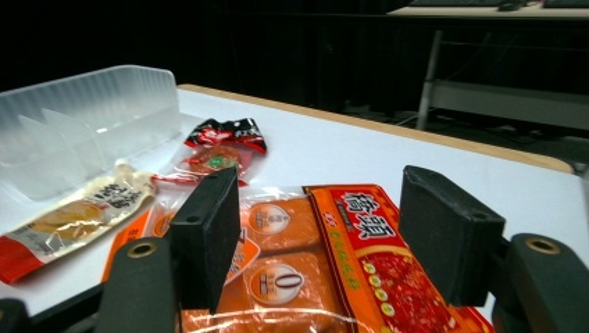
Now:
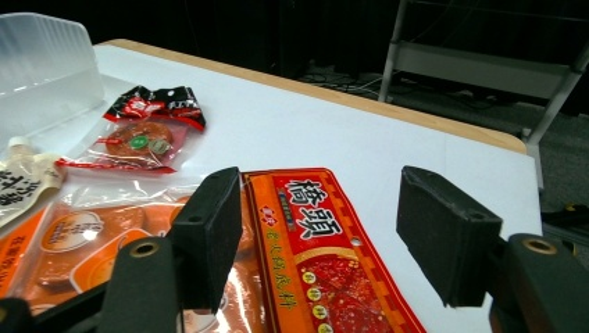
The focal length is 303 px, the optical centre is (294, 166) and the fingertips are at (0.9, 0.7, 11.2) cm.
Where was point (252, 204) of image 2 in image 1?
[315, 210]
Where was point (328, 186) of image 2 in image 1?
[379, 198]
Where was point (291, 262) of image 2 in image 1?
[353, 255]
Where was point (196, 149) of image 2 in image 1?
[260, 169]
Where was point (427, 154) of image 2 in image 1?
[469, 174]
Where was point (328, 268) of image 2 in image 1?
[385, 262]
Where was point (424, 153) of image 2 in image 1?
[467, 173]
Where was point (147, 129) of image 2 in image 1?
[222, 152]
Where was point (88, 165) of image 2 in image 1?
[176, 180]
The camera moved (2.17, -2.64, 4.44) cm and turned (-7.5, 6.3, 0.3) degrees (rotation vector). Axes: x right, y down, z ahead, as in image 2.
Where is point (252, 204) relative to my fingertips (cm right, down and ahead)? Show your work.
In image 1: (315, 210)
Lens distortion: small
Without the rotation = (315, 210) rotated by (7.5, -6.3, -0.3) degrees = (282, 170)
Disparity in y = 170 - 204 = -34 px
Pixels from centre = 170 - 166 = 4 px
Depth = (focal length · move down - pixels from centre · move ahead) / disparity = (303 · (-2.64) - 4 · 4.44) / (-34) = (-799.92 - 17.76) / (-34) = -817.68 / (-34) = 24.0 cm
Right of the camera = (x - centre x) · depth / focal length = (252 - 294) · 24.0 / 303 = -3.3 cm
Down from the camera = (y - centre y) · depth / focal length = (204 - 166) · 24.0 / 303 = 3.0 cm
From the fingertips = (right, down, depth) - fingertips = (-3.3, 3.0, 24.0) - (0.9, 0.7, 11.2) = (-4.2, 2.3, 12.8) cm
Would the fingertips close on that exact spot? no
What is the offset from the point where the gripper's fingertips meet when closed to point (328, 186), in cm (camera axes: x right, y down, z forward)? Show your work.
In image 1: (379, 198)
Lens distortion: small
Without the rotation = (379, 198) rotated by (7.5, -6.3, -0.3) degrees = (344, 158)
Disparity in y = 158 - 186 = -28 px
Pixels from centre = 158 - 166 = -8 px
Depth = (focal length · move down - pixels from centre · move ahead) / disparity = (303 · (-2.64) - (-8) · 4.44) / (-28) = (-799.92 - (-35.52)) / (-28) = -764.4 / (-28) = 27.3 cm
Right of the camera = (x - centre x) · depth / focal length = (328 - 294) · 27.3 / 303 = 3.1 cm
Down from the camera = (y - centre y) · depth / focal length = (186 - 166) · 27.3 / 303 = 1.8 cm
From the fingertips = (right, down, depth) - fingertips = (3.1, 1.8, 27.3) - (0.9, 0.7, 11.2) = (2.2, 1.1, 16.1) cm
Would the fingertips close on that exact spot? no
